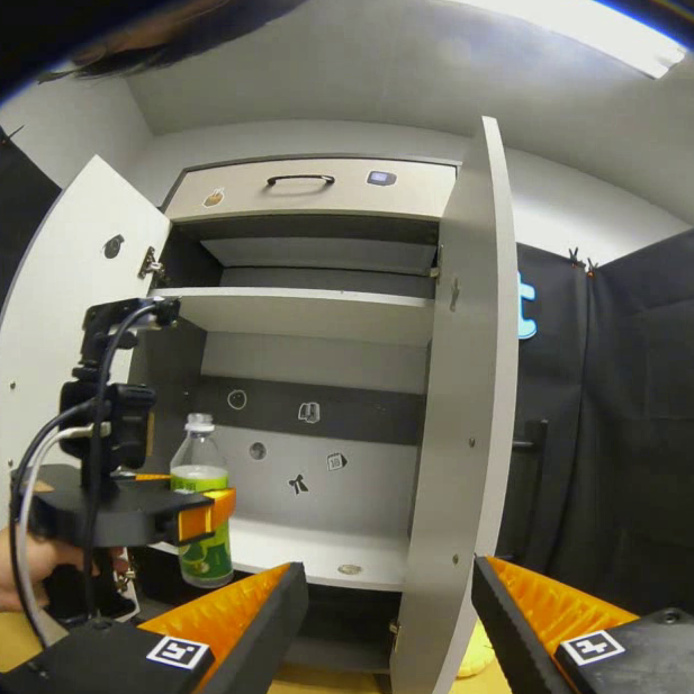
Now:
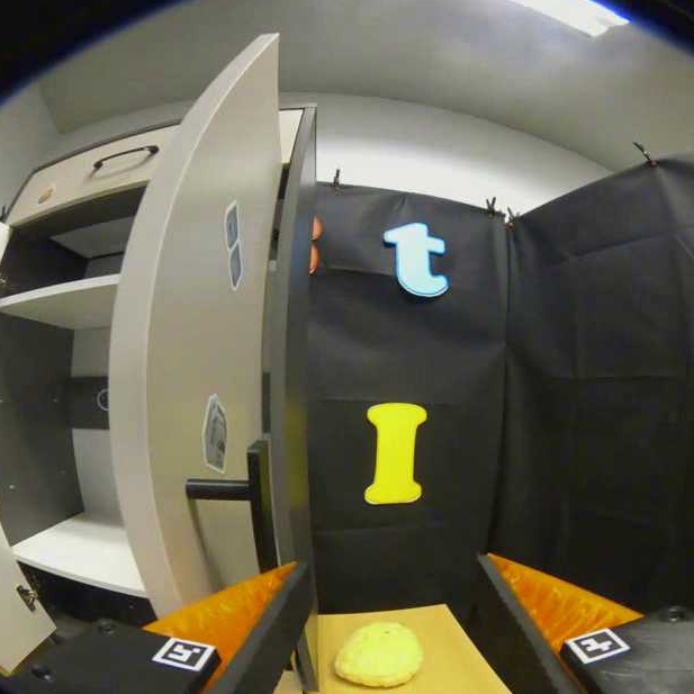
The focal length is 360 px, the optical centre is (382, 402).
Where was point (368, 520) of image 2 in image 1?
hidden
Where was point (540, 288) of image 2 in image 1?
[615, 336]
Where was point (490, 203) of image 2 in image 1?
[573, 252]
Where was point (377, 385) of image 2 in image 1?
hidden
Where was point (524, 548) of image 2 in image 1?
[580, 566]
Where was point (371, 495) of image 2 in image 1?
hidden
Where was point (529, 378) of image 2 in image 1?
[601, 416]
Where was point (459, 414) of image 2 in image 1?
[538, 446]
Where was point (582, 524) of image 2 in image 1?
[636, 547]
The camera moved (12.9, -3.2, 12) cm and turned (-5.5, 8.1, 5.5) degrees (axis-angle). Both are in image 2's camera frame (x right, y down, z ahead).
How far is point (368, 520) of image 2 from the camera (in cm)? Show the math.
Match in image 1: hidden, so can't triangulate
Depth ≈ 99.5 cm
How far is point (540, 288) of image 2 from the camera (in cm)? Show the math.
Match in image 1: (615, 336)
Lens distortion: too large to triangulate
Depth ≈ 95.1 cm
